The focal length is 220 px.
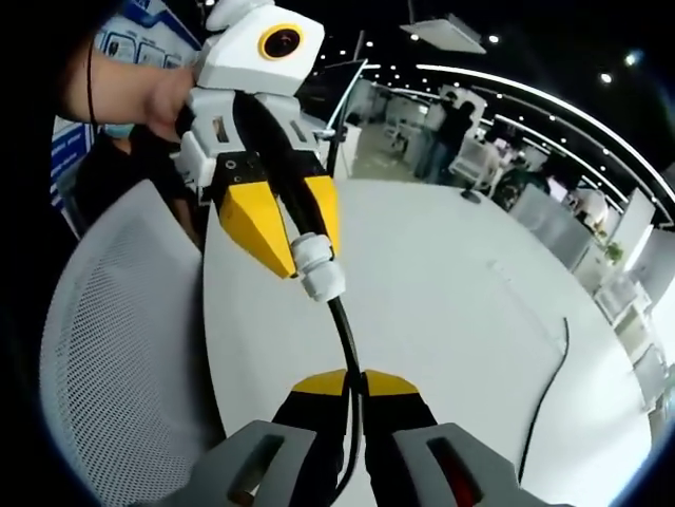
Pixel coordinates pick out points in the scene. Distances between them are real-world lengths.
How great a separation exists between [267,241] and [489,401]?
1.085ft

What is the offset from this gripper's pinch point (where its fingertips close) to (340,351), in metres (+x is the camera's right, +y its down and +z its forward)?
(-0.013, 0.045, 0.129)

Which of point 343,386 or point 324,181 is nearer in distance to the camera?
point 343,386

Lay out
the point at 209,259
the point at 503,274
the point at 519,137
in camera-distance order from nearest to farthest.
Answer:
the point at 209,259 → the point at 503,274 → the point at 519,137

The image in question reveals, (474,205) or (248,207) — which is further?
(474,205)

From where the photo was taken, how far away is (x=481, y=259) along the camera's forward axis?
486 mm

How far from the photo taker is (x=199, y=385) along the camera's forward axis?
0.19m

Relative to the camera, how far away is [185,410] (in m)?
0.15

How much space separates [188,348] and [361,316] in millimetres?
236

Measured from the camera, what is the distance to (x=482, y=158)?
2.28m

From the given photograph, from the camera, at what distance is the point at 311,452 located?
0.143 feet

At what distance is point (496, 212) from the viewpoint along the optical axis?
2.696 feet

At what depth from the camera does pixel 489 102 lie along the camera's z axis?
325.8 cm

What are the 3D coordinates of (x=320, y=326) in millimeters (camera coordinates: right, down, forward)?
(-35, 82, 276)

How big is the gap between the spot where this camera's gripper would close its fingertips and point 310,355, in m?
0.14

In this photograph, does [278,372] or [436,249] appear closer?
[278,372]

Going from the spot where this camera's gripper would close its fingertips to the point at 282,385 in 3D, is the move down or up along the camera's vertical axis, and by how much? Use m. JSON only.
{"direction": "down", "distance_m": 0.070}

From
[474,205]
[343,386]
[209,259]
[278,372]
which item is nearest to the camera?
[343,386]

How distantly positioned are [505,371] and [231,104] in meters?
0.45

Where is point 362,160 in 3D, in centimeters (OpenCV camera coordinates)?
(25.2, -174.6, 351.8)

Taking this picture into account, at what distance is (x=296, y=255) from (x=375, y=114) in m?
5.48

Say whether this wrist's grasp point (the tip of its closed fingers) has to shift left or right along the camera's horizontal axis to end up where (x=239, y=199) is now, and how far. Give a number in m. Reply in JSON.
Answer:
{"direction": "left", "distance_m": 0.051}

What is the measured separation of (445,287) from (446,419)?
237 mm

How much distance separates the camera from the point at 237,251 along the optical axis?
0.34 metres

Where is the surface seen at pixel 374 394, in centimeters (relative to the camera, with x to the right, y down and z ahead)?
(1.1, 5.3, 7.8)

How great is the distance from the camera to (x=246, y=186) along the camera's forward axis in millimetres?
90

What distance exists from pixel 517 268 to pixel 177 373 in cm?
75.3
